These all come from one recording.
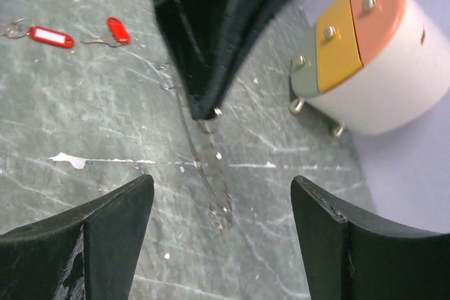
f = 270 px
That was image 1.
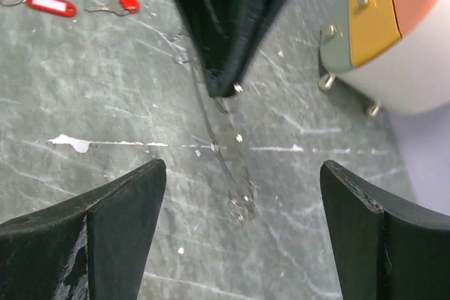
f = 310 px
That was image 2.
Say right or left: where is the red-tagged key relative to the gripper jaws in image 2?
left
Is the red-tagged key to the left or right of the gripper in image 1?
left
